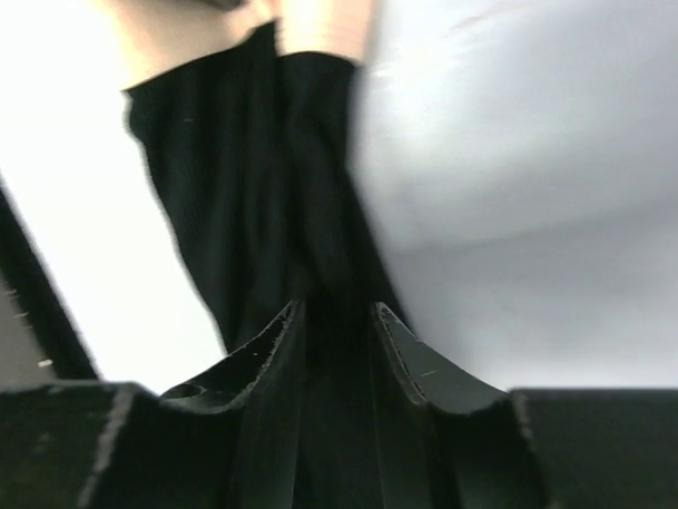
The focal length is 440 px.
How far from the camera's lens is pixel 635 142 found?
129 millimetres

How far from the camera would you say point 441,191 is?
0.495 ft

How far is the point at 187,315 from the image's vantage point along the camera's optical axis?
0.678ft

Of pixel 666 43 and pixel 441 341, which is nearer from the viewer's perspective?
pixel 666 43

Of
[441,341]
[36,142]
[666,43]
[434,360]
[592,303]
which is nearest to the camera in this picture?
[434,360]

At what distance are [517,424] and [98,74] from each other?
20.0cm

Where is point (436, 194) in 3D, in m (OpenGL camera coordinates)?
(0.034, 0.021, -0.152)

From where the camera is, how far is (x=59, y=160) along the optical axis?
198 millimetres

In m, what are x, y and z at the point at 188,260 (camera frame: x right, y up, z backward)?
(-0.055, -0.002, -0.158)

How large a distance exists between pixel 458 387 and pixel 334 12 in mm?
111

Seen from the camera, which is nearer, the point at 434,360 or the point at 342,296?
the point at 434,360

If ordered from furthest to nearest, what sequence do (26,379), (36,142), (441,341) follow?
1. (26,379)
2. (36,142)
3. (441,341)

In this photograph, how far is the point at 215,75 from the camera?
141mm

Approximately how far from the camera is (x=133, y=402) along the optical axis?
0.115 feet

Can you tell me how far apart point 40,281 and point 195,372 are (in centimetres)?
11.2

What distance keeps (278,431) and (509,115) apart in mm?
114

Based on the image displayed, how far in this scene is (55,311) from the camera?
0.26 meters

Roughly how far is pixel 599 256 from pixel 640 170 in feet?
0.10

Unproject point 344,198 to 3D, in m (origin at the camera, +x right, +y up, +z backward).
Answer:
(0.002, 0.019, -0.148)

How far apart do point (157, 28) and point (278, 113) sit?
4.2 centimetres

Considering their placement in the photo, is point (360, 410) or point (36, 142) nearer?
point (360, 410)

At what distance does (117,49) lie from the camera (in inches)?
5.02

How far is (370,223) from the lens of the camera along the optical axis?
0.16 metres
